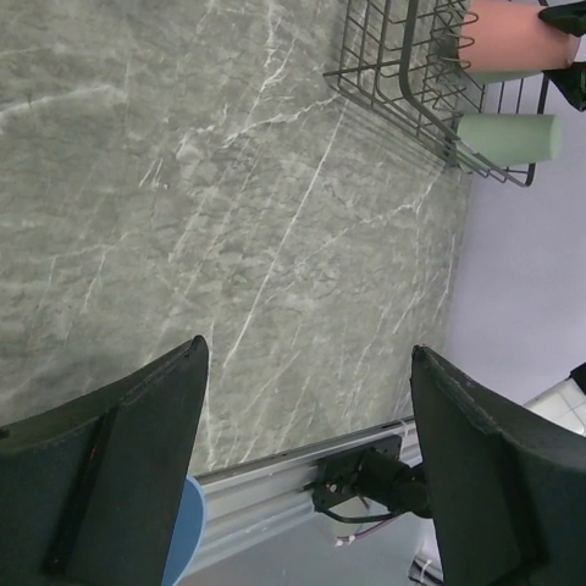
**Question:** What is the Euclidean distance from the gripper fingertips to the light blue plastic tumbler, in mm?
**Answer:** 206 mm.

